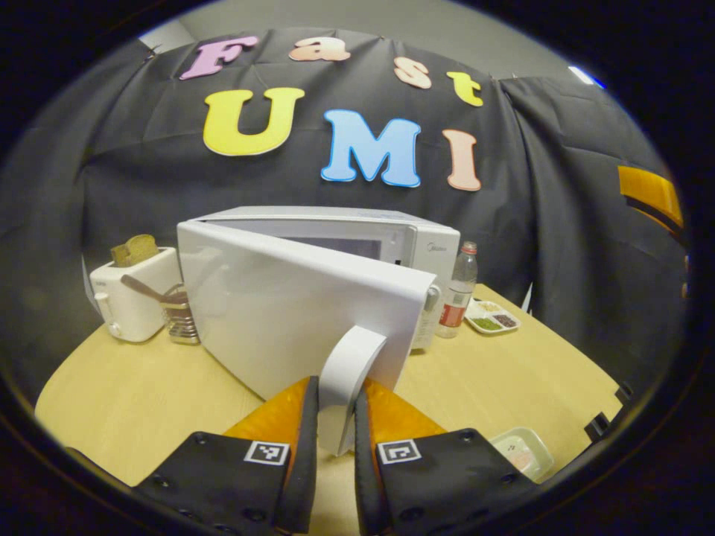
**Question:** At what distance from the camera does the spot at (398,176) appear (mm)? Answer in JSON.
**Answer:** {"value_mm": 813}

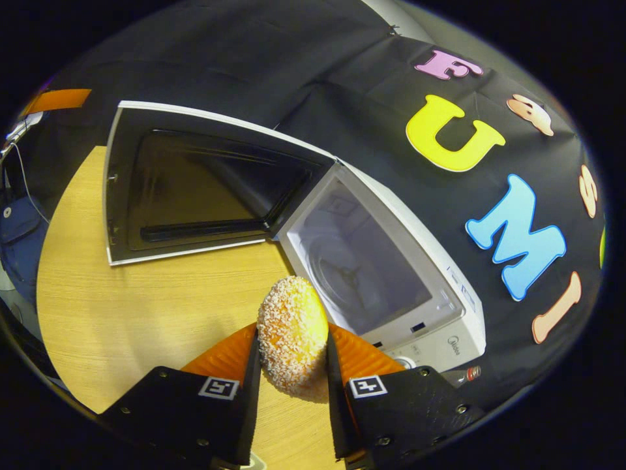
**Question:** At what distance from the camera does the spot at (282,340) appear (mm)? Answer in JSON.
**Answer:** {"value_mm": 109}

